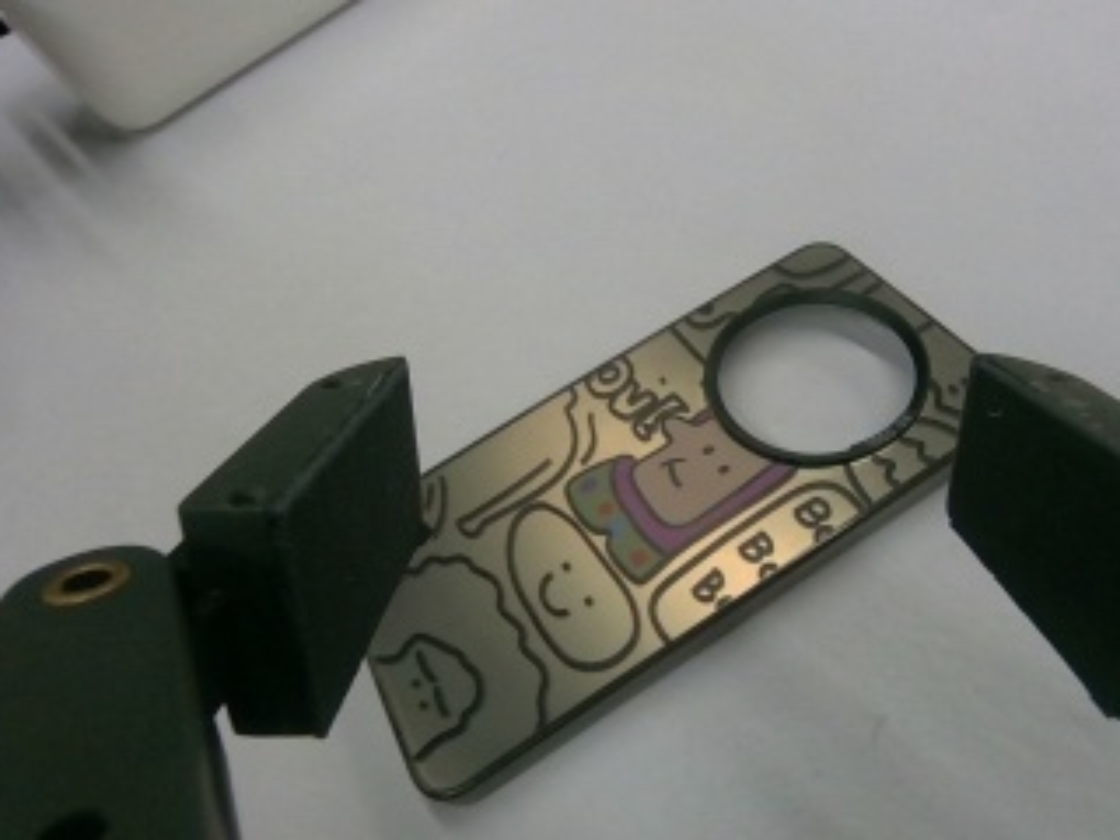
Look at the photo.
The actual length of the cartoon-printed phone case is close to 16.2 cm.
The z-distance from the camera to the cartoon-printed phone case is 18.1 cm.
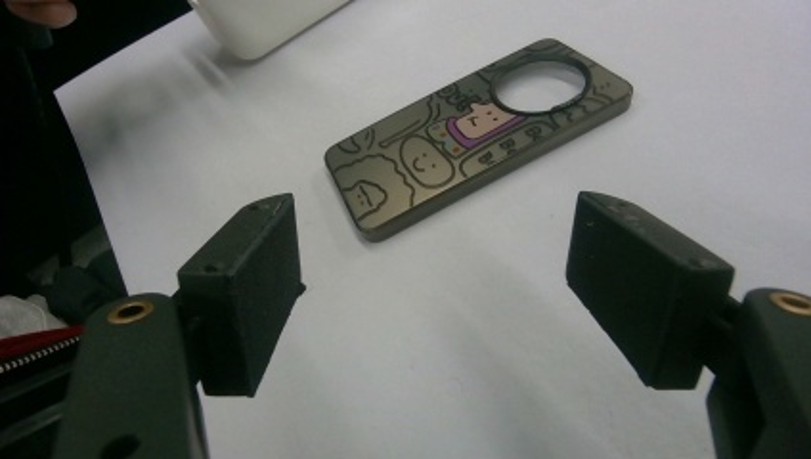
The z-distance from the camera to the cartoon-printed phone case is 22.8 cm.
